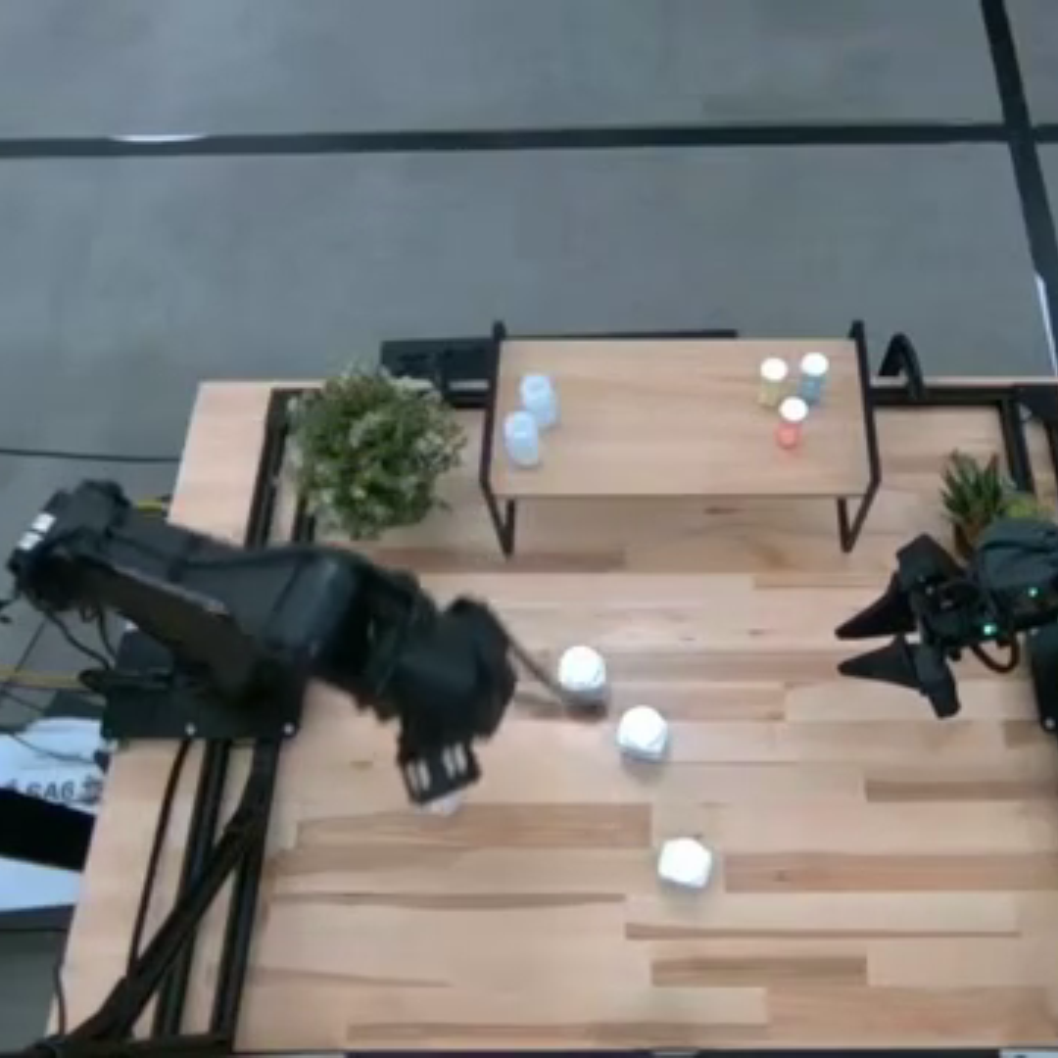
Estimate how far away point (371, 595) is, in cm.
58.2
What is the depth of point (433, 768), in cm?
69.4
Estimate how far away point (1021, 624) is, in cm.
79.0
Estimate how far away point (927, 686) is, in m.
0.757
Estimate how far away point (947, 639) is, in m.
0.809
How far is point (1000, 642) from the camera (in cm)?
80.9
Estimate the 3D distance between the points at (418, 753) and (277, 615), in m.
0.187
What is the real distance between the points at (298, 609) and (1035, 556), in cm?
52.9
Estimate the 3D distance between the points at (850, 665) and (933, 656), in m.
0.091
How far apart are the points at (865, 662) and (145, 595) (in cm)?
60.7
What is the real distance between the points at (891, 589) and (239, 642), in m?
0.616
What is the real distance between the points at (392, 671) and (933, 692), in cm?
42.7
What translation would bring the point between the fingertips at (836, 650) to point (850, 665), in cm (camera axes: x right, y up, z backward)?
0.6, -0.9, 3.4
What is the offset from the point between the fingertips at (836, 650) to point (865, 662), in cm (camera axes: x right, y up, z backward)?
1.7, -0.5, 4.4
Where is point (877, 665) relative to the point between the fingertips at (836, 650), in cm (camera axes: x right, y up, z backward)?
2.7, -0.7, 4.6
